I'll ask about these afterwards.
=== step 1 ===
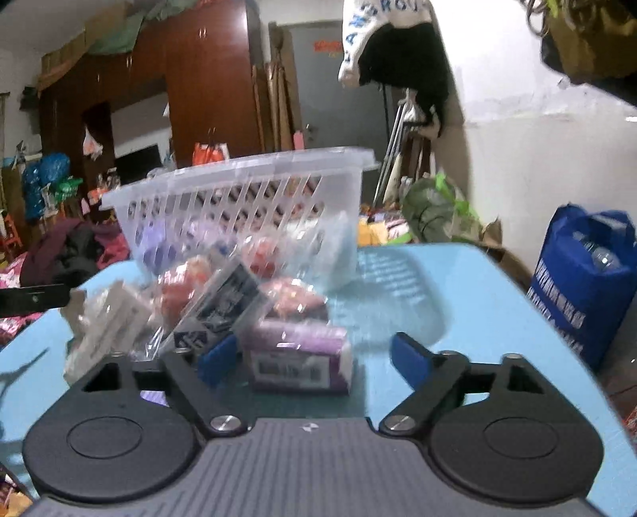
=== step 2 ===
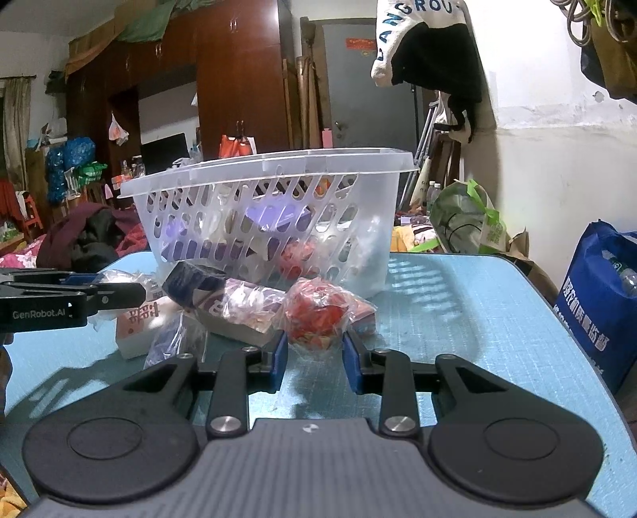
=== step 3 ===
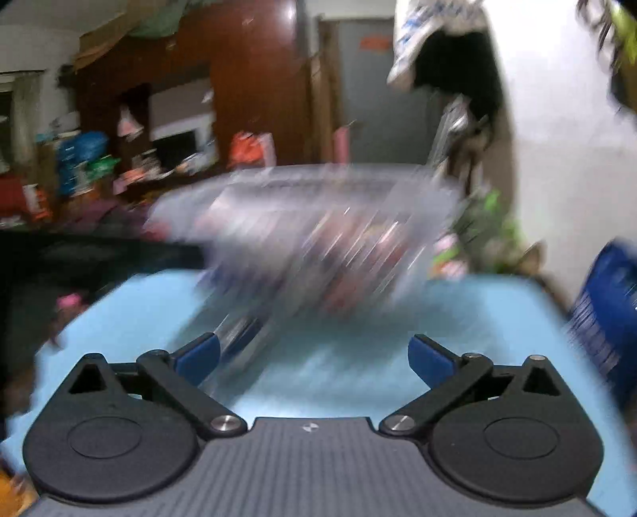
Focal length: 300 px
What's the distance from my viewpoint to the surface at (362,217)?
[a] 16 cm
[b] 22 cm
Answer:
b
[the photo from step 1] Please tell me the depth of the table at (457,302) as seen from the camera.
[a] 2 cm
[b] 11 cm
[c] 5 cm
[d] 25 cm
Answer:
d
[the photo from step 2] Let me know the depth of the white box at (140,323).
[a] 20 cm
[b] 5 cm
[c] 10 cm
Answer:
a
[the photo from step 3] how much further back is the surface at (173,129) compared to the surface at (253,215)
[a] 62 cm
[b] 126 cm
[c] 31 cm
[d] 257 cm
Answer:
d
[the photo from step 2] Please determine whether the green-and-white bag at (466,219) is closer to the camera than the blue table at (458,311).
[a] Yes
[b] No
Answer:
b
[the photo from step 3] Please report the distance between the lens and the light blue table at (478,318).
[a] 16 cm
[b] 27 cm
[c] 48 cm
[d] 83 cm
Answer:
b
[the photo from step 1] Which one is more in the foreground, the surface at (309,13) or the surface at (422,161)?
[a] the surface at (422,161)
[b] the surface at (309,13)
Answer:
a
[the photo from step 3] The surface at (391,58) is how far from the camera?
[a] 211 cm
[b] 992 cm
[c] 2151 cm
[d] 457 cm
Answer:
a
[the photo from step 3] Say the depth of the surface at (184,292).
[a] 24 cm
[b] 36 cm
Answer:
b
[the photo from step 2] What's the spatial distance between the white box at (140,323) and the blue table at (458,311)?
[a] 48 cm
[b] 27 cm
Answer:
b
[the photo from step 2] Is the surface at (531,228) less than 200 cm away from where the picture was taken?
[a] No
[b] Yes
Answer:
b
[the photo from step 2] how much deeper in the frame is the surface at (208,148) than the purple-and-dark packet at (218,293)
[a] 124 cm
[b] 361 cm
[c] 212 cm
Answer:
c
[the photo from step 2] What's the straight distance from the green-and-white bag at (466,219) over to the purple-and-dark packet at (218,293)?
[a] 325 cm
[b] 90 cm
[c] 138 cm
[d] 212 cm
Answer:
b
